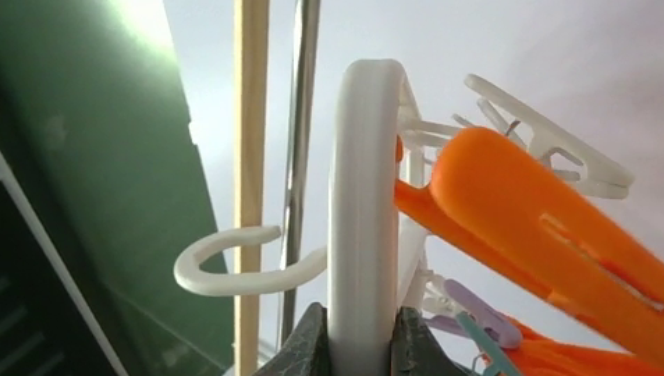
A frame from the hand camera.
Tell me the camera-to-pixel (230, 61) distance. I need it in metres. 0.66 metres
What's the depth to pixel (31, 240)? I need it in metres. 1.96 metres
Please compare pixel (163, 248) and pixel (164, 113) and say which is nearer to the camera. pixel (164, 113)
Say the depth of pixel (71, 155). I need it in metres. 1.54 metres
